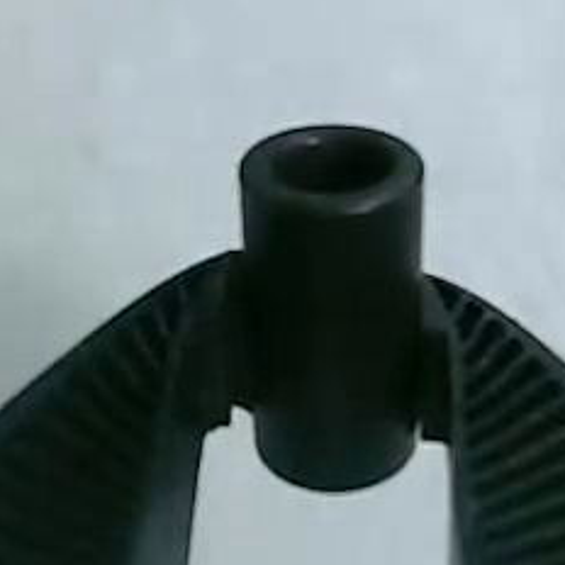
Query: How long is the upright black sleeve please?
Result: about 4.5cm
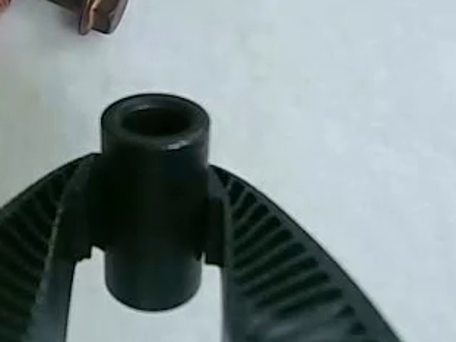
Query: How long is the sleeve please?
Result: about 4.4cm
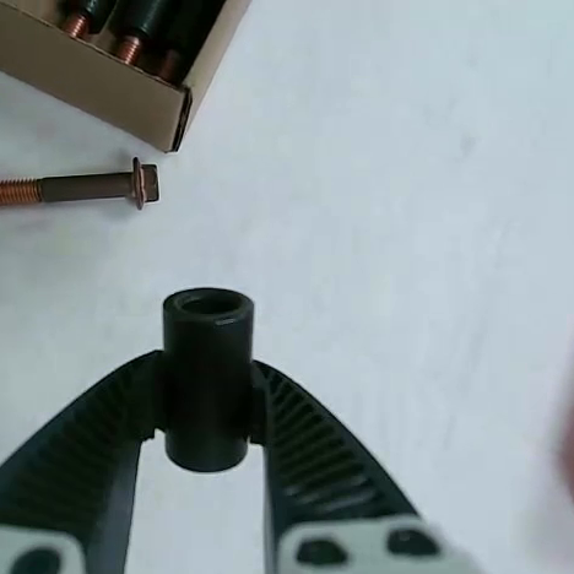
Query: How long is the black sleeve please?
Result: about 4.5cm
